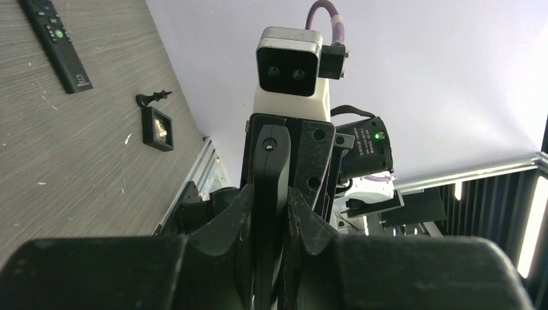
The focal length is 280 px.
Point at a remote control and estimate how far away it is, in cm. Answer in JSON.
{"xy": [48, 29], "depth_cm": 33.3}
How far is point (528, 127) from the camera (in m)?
0.780
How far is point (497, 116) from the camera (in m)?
0.764
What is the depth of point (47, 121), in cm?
32.1
